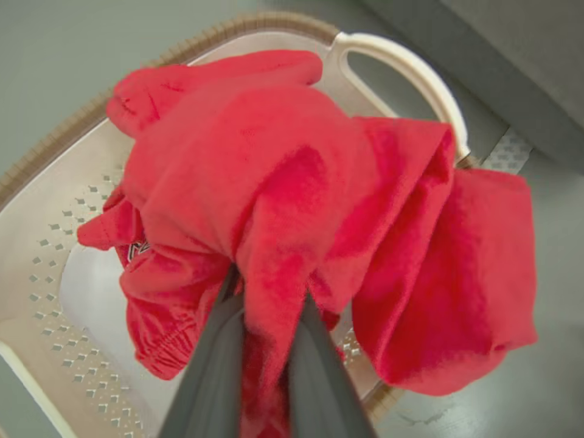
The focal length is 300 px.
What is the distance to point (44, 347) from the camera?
171mm

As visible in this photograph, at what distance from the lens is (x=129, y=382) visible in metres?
0.20

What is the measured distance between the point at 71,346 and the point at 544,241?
1.627 ft

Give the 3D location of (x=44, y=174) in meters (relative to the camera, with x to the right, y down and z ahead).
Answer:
(-0.157, -0.029, 0.170)

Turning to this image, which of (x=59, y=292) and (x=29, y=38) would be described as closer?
(x=59, y=292)

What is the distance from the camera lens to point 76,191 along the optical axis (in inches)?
7.75

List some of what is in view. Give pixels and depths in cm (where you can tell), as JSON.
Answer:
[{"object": "clothing", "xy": [281, 183]}, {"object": "basket", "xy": [19, 183], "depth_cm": 16.0}]

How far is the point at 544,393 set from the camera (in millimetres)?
329

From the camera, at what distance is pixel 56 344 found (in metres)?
0.18

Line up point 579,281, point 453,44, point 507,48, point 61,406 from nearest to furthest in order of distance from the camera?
point 61,406 < point 507,48 < point 453,44 < point 579,281

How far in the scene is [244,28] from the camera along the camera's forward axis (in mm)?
206

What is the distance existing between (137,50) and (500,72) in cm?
39.1

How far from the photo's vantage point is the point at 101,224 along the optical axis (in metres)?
0.17

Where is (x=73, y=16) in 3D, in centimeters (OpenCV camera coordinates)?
(-27.4, -25.8, 34.2)

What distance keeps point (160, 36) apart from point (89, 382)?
0.38 metres

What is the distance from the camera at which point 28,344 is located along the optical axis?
162mm

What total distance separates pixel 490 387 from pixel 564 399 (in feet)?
0.30
